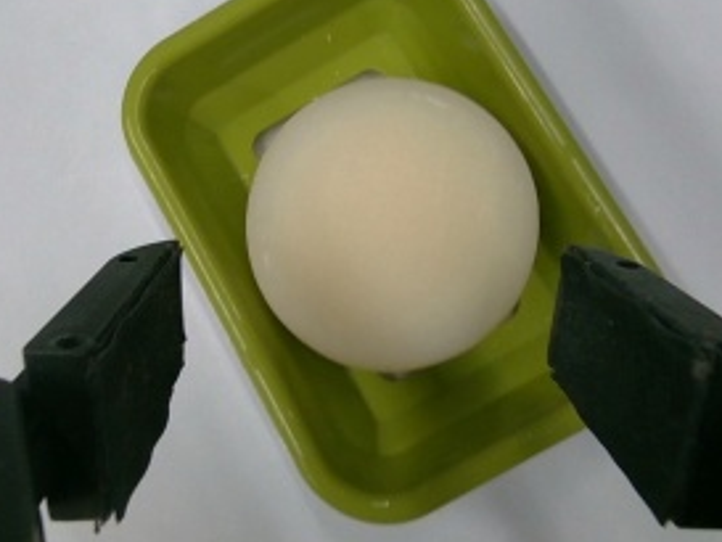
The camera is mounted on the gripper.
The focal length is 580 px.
<question>Which is closer: the lime-green tray, the smooth cream-white ball?
[A] the smooth cream-white ball
[B] the lime-green tray</question>
<answer>A</answer>
<question>Can you estimate how far the smooth cream-white ball at pixel (392, 215) is from the lime-green tray at pixel (371, 6) (inches)? No need to be exact.</question>
<answer>3 inches</answer>
<question>For a 4 inches opening, is the smooth cream-white ball narrow enough?
[A] Yes
[B] No</question>
<answer>A</answer>
